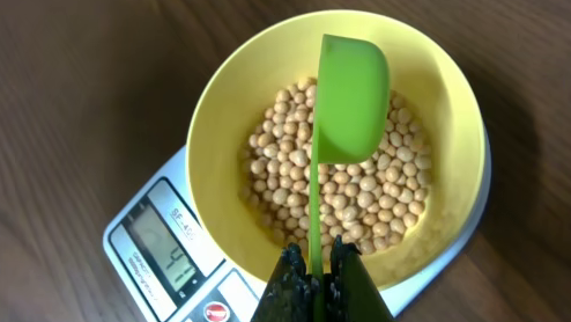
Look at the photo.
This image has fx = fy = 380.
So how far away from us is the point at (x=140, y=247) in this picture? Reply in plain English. 0.230 meters or so.
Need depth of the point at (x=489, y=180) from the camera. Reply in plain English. Looks like 0.184 meters.
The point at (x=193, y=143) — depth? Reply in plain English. It's 0.164 meters away.
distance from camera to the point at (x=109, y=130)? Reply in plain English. Roughly 0.283 meters.
